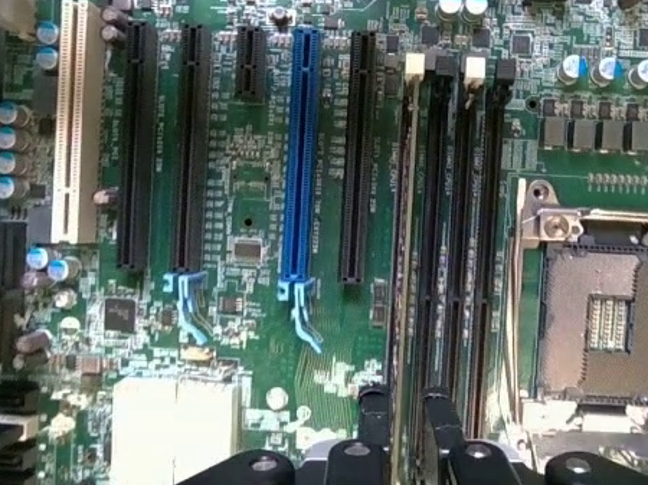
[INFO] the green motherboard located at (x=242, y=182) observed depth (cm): 21.3
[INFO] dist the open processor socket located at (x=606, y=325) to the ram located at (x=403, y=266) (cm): 7.8
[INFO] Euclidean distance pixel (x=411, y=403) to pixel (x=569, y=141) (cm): 11.2
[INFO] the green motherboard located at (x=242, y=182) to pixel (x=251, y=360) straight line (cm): 6.7
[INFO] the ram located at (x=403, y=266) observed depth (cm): 20.6
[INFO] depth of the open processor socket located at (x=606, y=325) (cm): 20.2
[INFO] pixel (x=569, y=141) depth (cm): 20.0
